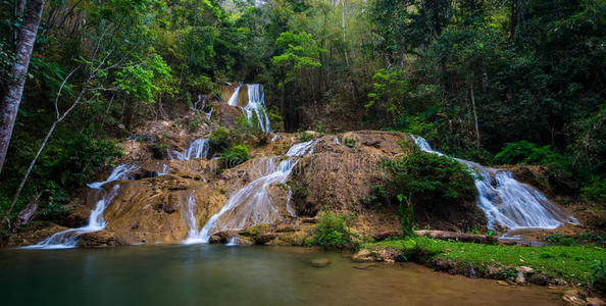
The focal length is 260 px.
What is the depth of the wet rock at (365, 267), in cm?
425.0
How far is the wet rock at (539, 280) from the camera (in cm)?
317.2
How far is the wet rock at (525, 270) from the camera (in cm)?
332.4
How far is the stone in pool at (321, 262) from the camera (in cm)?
462.3
